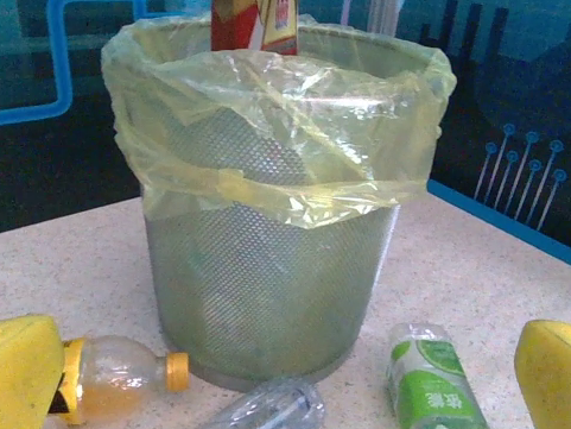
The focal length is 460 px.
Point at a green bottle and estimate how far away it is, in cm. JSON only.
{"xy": [436, 405], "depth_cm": 34.4}
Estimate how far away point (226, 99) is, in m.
0.25
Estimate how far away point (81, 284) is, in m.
0.51
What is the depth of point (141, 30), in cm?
39.2
